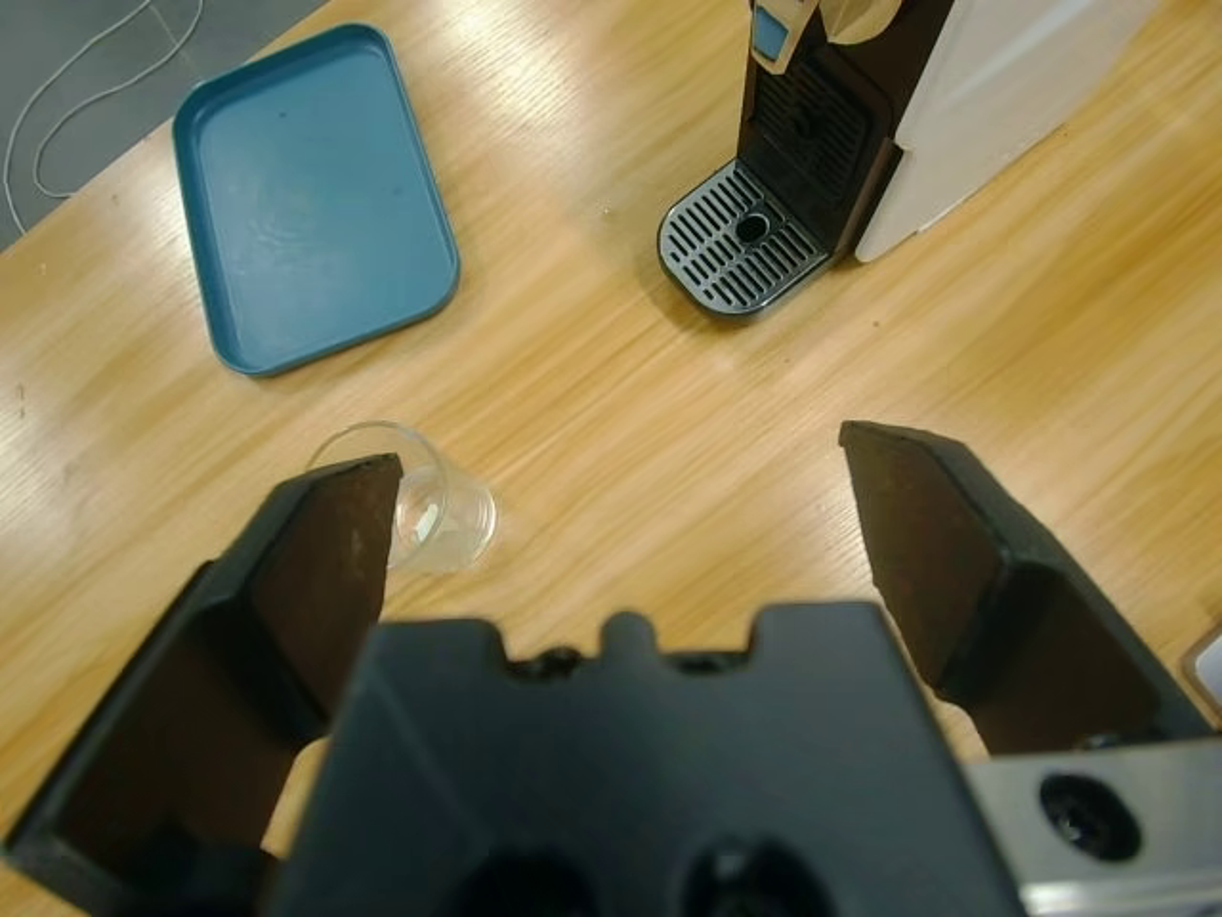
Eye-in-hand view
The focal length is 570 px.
### If a gripper is opened to exactly fit the blue tray at pixel column 325, row 249 and then used on the grille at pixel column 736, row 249, would the opening be too wide or too narrow?
too wide

### If a label said the blue tray at pixel column 325, row 249 is longer than the grille, would the label be inaccurate?
no

### For someone facing the lens head-on, which arm, right or left, could reach the blue tray at pixel column 325, row 249 without crossing their body?
right

